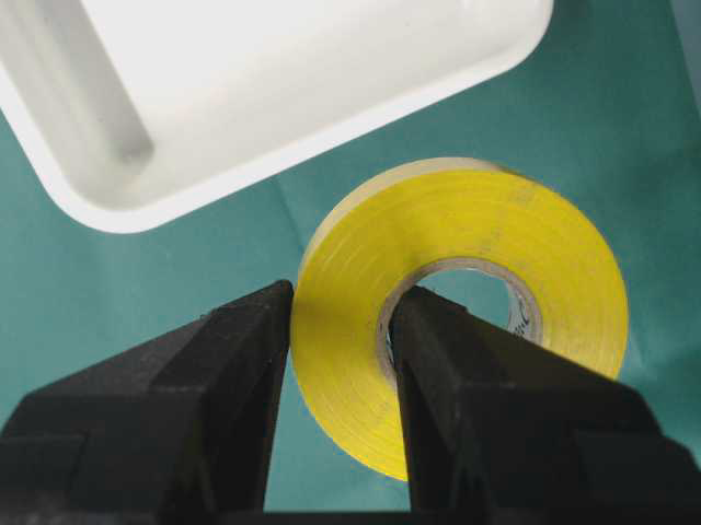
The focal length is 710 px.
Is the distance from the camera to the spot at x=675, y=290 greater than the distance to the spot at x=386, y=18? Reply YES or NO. YES.
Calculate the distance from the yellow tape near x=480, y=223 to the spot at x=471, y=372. 2 in.
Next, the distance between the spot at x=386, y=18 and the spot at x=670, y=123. 6 in.
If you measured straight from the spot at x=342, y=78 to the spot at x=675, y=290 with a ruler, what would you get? 9 in.
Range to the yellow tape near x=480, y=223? 5 in.
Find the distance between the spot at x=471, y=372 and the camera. 4 in.
